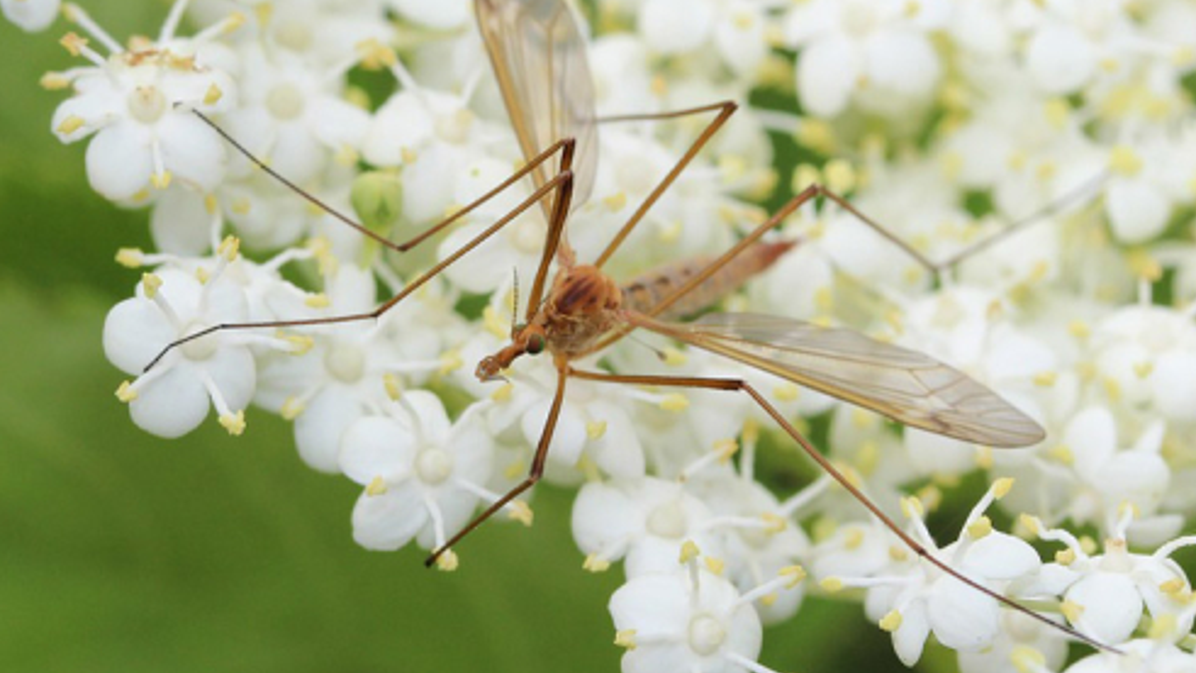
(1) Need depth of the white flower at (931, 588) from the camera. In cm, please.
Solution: approximately 10.7 cm
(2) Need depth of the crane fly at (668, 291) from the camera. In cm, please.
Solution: approximately 12.0 cm
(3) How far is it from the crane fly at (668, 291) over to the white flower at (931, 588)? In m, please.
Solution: approximately 0.020 m
